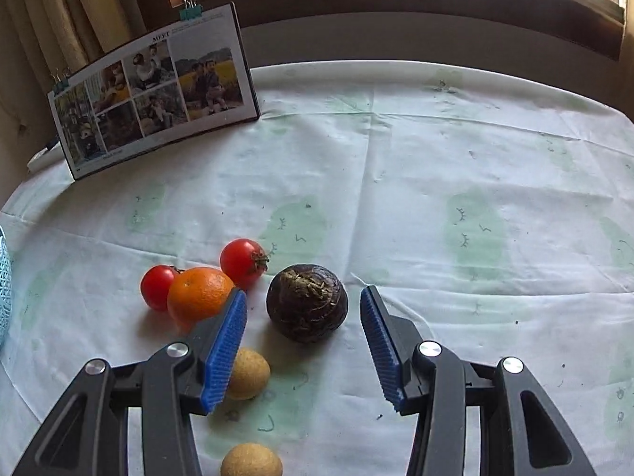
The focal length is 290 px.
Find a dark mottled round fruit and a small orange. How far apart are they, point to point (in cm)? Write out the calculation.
Dark mottled round fruit: at (307, 301), depth ≈ 12.9 cm
Small orange: at (200, 290), depth ≈ 13.7 cm
Offset across the image ≈ 5.4 cm
Depth offset = 13.7 - 12.9 = 0.8 cm
Total distance = √(offset across the image² + depth offset²) = √(5.4² + 0.8²) = 5.5 cm
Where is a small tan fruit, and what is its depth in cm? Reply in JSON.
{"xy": [249, 375], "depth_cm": 11.6}
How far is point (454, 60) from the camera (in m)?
0.494
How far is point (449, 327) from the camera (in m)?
0.129
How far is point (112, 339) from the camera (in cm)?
15.4
